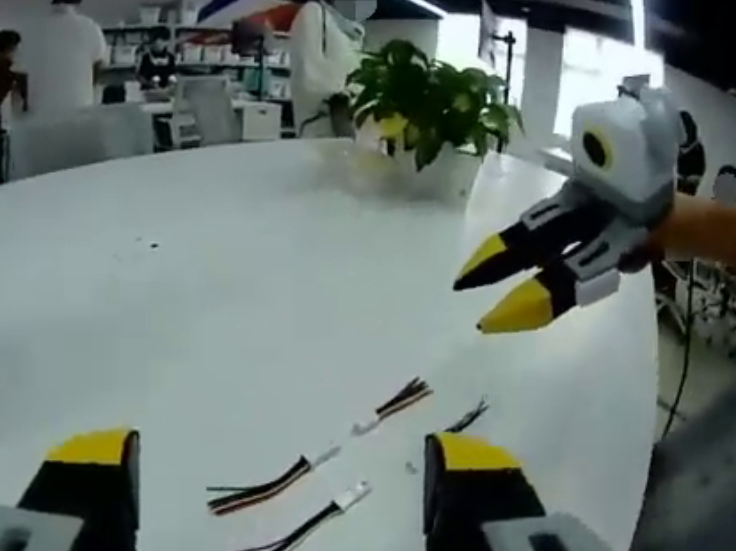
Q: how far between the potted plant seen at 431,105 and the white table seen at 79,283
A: 66.7 cm.
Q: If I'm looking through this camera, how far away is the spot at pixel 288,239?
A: 51.6 cm.
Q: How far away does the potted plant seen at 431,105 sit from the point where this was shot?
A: 67.7 cm.
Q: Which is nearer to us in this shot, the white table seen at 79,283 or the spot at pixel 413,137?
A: The white table seen at 79,283.
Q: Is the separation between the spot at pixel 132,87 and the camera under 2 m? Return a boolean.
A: False
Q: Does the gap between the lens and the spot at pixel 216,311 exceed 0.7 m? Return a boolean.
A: False
